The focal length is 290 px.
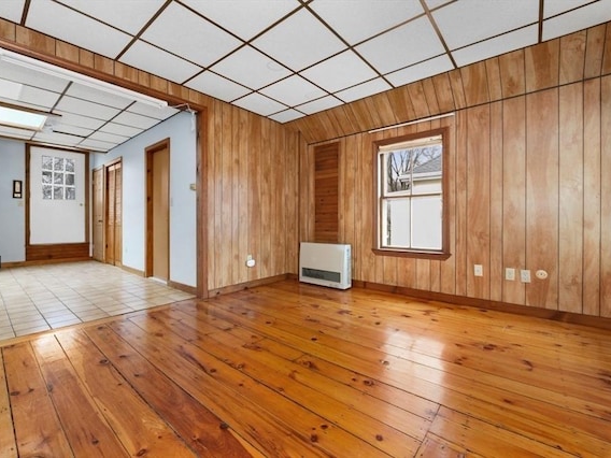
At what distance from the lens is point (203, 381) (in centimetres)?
174

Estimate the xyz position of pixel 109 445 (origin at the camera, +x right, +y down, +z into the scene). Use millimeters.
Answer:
(-829, 914, 1217)

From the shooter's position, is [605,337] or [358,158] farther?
[358,158]

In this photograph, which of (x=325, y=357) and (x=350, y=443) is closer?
(x=350, y=443)

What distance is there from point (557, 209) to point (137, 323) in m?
4.19

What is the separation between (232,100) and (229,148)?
62cm

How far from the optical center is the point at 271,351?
215cm

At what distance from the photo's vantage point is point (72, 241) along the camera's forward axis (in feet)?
22.1

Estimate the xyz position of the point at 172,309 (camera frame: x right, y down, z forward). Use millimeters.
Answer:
(-1471, 885, 3197)

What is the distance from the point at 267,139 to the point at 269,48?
184 centimetres

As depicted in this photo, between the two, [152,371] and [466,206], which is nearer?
[152,371]

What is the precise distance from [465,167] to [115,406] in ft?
12.3

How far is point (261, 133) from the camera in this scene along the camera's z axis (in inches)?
172

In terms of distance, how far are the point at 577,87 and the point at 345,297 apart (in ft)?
10.2

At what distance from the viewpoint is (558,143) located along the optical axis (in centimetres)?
282

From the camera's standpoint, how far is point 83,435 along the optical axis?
127 centimetres

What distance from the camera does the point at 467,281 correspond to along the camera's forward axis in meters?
3.34

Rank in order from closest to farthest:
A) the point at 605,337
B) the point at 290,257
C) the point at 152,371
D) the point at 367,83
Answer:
the point at 152,371 < the point at 605,337 < the point at 367,83 < the point at 290,257

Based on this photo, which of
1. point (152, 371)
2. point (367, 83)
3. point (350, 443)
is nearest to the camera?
point (350, 443)

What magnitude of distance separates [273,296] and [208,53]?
2.76 meters

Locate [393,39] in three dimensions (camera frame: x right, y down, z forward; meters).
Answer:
(0.76, -1.64, 2.51)

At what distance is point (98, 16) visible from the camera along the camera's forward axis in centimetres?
221

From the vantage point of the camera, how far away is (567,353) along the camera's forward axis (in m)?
2.14
